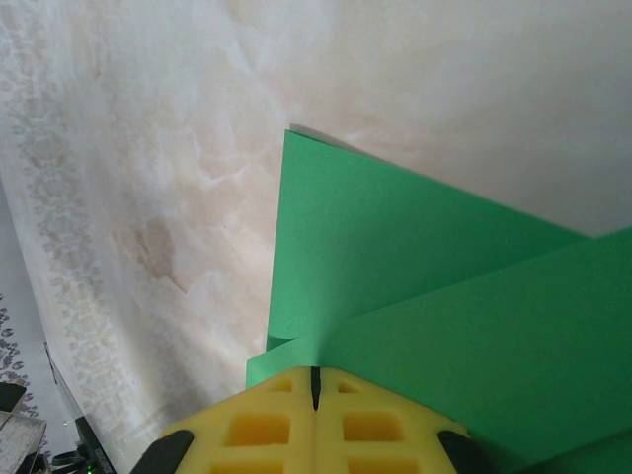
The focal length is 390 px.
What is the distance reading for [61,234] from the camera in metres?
0.296

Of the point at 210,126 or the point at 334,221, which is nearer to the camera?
the point at 334,221

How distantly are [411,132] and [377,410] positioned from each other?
0.162ft

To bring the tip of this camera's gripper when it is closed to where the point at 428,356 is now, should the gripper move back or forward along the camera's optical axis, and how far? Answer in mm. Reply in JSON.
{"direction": "back", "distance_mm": 23}

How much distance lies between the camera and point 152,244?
0.515ft

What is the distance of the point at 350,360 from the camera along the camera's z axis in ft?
0.279

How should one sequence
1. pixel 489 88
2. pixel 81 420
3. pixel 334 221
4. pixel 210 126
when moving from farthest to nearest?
1. pixel 81 420
2. pixel 210 126
3. pixel 334 221
4. pixel 489 88

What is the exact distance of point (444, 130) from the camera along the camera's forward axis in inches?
2.26

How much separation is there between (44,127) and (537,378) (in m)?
0.301

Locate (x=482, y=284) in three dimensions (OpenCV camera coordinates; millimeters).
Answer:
(26, 7, 61)

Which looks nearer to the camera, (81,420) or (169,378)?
(169,378)

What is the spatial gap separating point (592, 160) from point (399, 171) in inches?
1.07

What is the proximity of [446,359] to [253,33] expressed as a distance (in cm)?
7.6

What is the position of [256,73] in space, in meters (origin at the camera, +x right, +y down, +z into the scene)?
(-0.013, -0.037, 0.085)

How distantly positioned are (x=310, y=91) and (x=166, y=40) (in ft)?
0.202

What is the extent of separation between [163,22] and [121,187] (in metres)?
0.082

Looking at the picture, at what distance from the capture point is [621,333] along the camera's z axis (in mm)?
49

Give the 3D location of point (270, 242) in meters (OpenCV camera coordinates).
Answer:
(-0.011, 0.000, 0.097)

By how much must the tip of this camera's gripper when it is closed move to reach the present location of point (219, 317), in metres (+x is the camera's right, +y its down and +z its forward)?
(-0.032, -0.010, 0.035)

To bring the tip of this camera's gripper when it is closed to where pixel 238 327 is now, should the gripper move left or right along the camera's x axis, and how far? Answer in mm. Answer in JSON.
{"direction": "left", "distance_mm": 25}

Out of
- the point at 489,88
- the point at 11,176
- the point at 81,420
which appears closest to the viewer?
the point at 489,88

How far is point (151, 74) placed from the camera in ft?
0.401

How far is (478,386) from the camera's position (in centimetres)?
6.5

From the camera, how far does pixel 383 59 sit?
0.062 meters

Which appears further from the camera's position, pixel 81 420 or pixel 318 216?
pixel 81 420

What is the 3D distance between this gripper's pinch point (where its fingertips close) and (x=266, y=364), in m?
0.023

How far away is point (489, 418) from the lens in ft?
0.210
